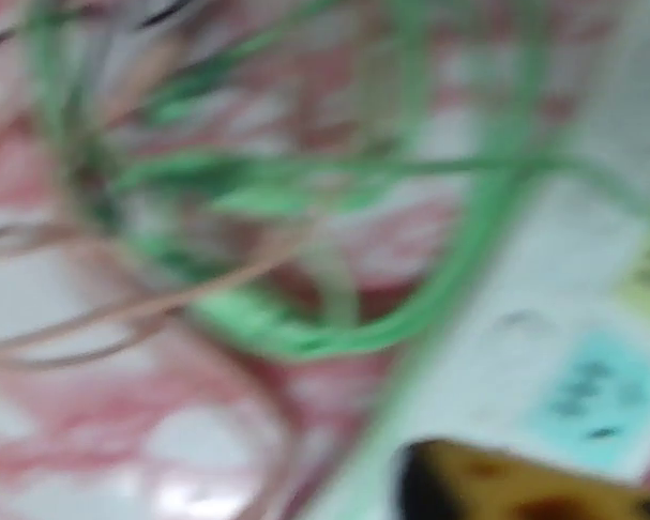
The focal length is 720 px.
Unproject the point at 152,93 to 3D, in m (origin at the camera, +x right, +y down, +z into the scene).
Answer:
(-0.055, -0.054, 0.223)

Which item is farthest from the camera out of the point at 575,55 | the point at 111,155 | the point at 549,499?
the point at 111,155

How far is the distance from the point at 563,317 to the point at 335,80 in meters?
0.098

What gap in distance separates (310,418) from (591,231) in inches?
4.17

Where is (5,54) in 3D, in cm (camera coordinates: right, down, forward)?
(-11.3, -7.2, 22.9)

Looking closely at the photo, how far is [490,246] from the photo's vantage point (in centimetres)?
20.6

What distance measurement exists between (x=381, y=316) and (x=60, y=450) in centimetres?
12.7

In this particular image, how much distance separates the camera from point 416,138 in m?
0.212

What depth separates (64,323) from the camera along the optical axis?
9.01 inches

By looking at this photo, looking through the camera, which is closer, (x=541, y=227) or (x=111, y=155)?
(x=541, y=227)

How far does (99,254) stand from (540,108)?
0.150 meters

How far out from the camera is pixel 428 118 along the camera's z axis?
0.211 m

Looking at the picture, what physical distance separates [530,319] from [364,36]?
0.097 metres

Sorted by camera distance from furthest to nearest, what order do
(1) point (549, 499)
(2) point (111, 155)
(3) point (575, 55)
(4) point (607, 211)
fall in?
(2) point (111, 155)
(3) point (575, 55)
(4) point (607, 211)
(1) point (549, 499)

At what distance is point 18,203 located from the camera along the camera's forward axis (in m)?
0.236

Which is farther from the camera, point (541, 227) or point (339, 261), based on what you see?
point (339, 261)

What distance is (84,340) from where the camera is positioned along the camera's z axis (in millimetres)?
238

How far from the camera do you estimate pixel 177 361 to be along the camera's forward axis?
9.18 inches

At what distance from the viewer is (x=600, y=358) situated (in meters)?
0.182

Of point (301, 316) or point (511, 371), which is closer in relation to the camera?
point (511, 371)

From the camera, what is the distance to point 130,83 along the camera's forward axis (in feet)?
0.735

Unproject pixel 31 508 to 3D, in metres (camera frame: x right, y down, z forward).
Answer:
(-0.108, 0.102, 0.251)

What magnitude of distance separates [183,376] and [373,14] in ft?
0.429
